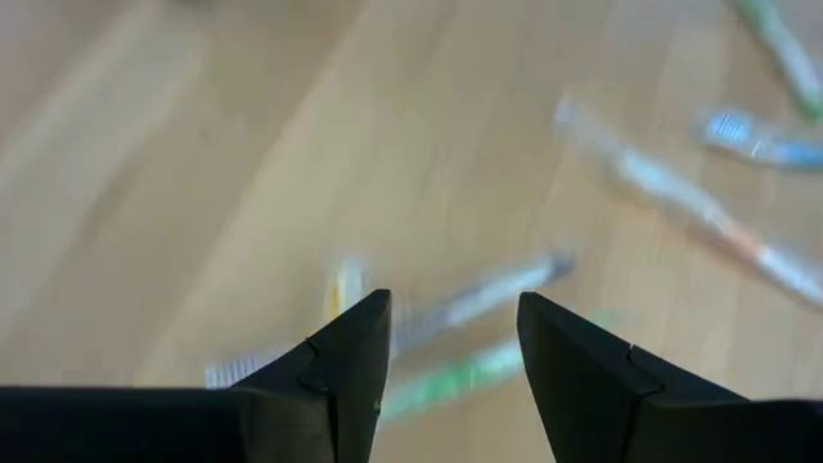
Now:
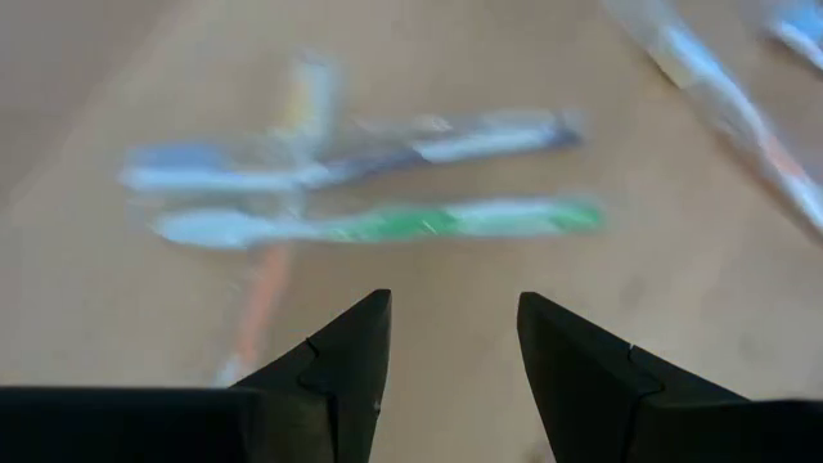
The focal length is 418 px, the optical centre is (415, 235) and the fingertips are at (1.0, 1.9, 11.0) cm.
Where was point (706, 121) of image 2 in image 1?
[676, 225]
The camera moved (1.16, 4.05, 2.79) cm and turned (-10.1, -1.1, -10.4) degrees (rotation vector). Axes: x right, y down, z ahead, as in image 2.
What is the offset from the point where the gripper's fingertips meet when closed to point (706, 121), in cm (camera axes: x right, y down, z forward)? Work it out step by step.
Same point in image 1: (676, 225)
Lens distortion: small
Without the rotation = (676, 225) rotated by (10.1, 1.1, 10.4) degrees = (694, 200)
Parallax in y = 200 - 121 = 79 px
Pixels from centre = 200 - 235 = -35 px
Depth = (focal length × move down - pixels from centre × move ahead) / parallax = (418 × 4.05 - (-35) × 2.79) / 79 = (1692.9 - (-97.65)) / 79 = 1790.55 / 79 = 22.7 cm
Right of the camera ≈ 16.0 cm
Down from the camera ≈ -6.3 cm
From the fingertips = (right, down, depth) - fingertips = (16.0, -6.3, 22.7) - (1.0, 1.9, 11.0) = (15.0, -8.2, 11.7) cm
Would closing now pinch that exact spot? no
